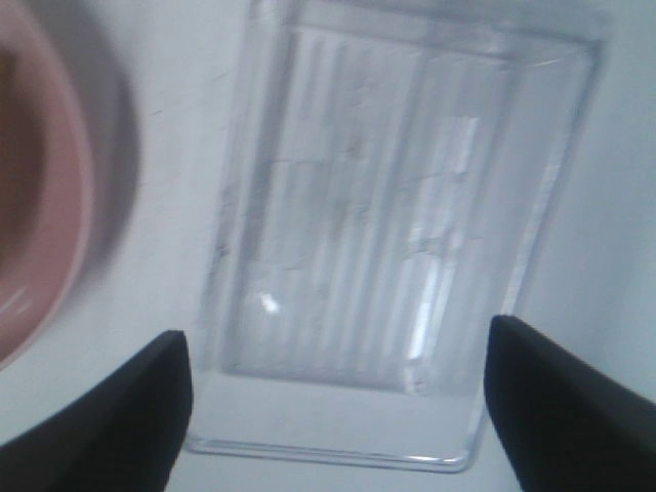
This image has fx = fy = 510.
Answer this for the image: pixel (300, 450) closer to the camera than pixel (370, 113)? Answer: no
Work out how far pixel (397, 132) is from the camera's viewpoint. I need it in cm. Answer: 24.7
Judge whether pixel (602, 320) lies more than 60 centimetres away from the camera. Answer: no
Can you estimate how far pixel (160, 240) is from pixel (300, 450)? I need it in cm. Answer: 14.1
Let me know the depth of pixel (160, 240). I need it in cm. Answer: 25.6
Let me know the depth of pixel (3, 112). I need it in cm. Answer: 23.0
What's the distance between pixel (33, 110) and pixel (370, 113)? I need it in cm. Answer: 15.2
